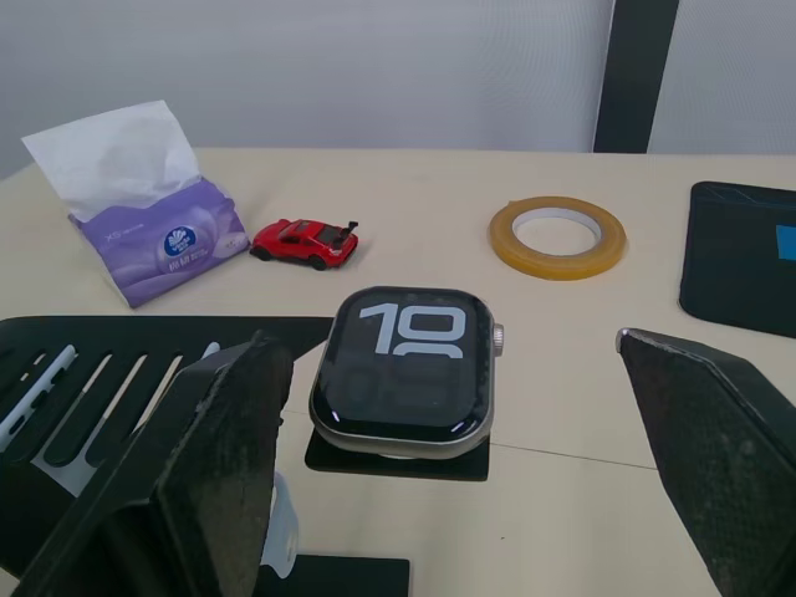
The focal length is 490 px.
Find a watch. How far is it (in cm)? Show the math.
Position in the image: (404, 382)
Opposite edges: (322, 360), (492, 382)
Size in the image = √((492 − 322)² + (382 − 360)²) = 171 px
Real size ≈ 3.6 cm
Depth = focal length × real size ÷ size in the image = 490 × 3.6 ÷ 171 = 10.3 cm
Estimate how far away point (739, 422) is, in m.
0.066
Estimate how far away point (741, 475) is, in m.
0.066
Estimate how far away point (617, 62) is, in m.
0.616
